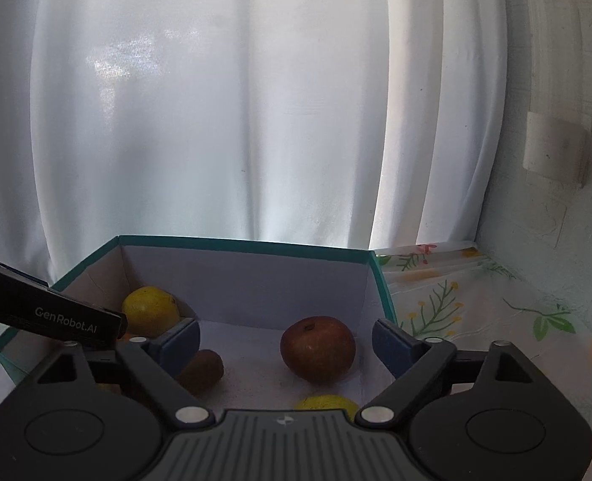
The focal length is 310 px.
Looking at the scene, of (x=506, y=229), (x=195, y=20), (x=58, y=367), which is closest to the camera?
(x=58, y=367)

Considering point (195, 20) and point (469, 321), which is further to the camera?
point (469, 321)

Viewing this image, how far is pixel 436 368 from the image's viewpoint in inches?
2.85

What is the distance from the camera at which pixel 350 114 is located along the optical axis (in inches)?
15.04

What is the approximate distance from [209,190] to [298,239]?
14.9 centimetres

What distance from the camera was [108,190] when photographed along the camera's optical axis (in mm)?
361

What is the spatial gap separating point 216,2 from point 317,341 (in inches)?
15.13

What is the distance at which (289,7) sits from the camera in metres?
0.30

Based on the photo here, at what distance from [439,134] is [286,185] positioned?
251 millimetres

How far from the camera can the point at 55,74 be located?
0.853 feet

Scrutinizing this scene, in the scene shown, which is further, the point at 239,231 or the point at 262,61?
the point at 239,231

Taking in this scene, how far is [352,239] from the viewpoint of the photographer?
19.05 inches

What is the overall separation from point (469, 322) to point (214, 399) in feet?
1.02

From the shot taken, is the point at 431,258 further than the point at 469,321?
Yes

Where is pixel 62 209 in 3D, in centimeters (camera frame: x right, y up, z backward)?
(-31.9, 4.5, -34.4)

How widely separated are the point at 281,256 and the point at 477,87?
1.405 ft

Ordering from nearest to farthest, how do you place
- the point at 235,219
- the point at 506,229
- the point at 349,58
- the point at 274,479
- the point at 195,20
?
the point at 274,479 < the point at 195,20 < the point at 349,58 < the point at 235,219 < the point at 506,229

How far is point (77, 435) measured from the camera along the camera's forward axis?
0.04m

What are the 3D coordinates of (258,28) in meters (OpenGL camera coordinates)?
(-0.042, 0.253, -0.311)

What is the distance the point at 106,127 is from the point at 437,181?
0.49 meters

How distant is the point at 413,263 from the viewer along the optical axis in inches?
18.65

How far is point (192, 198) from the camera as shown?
401 millimetres

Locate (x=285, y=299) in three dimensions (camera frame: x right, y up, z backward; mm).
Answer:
(-11, -61, -324)
